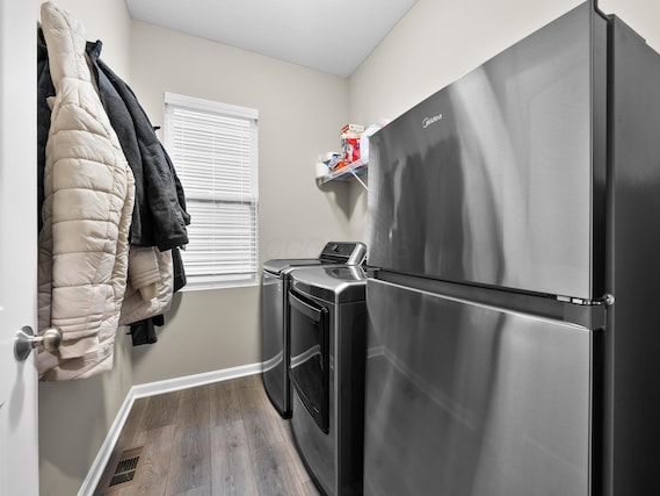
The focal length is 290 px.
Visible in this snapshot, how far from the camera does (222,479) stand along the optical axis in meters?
1.46

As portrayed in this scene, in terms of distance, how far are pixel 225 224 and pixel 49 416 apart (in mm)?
1627

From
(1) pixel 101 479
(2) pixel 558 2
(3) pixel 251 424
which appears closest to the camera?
(2) pixel 558 2

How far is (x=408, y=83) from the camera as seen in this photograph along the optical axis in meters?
2.06

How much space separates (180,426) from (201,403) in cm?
26

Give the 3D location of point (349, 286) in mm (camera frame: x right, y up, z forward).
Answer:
(85, -161, 1227)

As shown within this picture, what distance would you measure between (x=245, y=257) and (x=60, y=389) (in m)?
1.50

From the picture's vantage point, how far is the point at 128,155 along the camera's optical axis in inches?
46.2

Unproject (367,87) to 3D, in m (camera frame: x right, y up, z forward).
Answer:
(0.33, 1.41, 2.58)

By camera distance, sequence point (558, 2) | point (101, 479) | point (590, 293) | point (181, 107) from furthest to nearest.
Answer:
1. point (181, 107)
2. point (101, 479)
3. point (558, 2)
4. point (590, 293)

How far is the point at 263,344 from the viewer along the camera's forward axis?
239 centimetres

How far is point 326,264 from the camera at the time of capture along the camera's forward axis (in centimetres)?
228

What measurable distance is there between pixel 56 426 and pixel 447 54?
8.53ft

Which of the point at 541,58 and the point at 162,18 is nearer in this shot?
the point at 541,58

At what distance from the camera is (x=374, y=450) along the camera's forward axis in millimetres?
1050

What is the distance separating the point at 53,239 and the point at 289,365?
1370 millimetres

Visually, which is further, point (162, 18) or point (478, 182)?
point (162, 18)

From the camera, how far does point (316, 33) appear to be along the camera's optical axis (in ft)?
7.38

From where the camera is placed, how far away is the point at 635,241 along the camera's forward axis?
53 cm

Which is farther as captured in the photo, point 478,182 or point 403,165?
point 403,165

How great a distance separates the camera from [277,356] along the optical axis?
2.01 m

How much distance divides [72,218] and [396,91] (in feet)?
7.01

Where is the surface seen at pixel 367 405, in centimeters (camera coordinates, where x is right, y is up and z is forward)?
(14, -60, 110)
